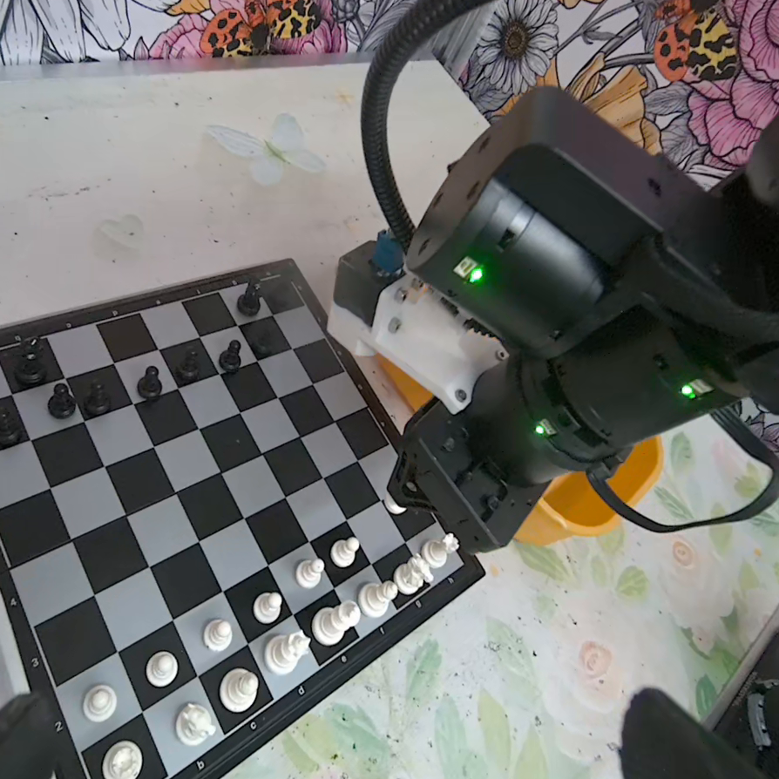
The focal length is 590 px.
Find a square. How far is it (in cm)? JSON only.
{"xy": [28, 524], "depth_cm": 33.2}
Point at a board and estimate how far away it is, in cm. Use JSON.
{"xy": [138, 517], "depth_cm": 35.5}
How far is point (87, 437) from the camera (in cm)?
36.8
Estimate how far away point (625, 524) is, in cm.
51.8
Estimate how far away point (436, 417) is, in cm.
27.7
